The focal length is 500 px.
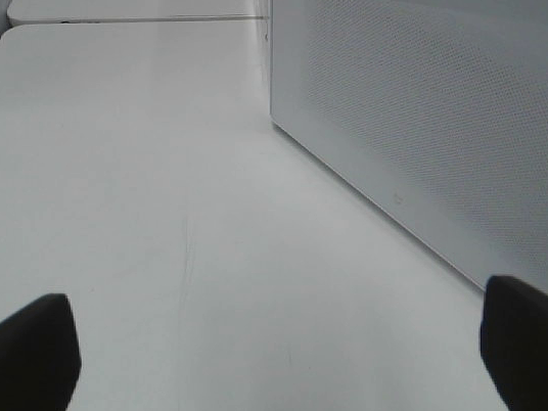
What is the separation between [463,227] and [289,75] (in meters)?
0.216

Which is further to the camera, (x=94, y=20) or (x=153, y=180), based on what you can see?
(x=94, y=20)

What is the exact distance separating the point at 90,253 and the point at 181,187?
0.105 meters

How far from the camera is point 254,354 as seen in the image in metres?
0.392

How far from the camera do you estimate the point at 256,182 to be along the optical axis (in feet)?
1.664

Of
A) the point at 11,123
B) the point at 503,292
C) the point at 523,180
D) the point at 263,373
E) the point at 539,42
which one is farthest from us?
the point at 11,123

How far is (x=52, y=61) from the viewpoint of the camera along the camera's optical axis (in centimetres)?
64.1

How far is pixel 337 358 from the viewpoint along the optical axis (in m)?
0.389

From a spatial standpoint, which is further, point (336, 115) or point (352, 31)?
point (336, 115)

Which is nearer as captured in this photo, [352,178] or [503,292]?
[503,292]

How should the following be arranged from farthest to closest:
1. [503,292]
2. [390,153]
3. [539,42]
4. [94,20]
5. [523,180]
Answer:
[94,20]
[390,153]
[523,180]
[539,42]
[503,292]

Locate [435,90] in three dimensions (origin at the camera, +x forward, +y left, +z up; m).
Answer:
(0.354, -0.114, 0.081)

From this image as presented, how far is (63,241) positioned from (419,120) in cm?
32.5

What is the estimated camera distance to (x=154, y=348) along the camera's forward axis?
1.298 ft

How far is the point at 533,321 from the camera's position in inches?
3.93

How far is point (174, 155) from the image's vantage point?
1.746 feet

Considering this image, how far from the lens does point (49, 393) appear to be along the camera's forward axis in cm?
10.9

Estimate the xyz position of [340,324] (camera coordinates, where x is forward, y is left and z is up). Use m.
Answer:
(0.407, -0.054, -0.096)

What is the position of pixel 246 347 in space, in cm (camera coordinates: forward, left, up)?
(39.6, 2.1, -11.0)

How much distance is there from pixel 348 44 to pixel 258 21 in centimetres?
33.6

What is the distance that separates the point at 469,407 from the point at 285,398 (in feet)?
0.433

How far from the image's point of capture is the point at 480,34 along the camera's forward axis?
0.306 m

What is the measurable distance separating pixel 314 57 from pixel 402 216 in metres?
0.163
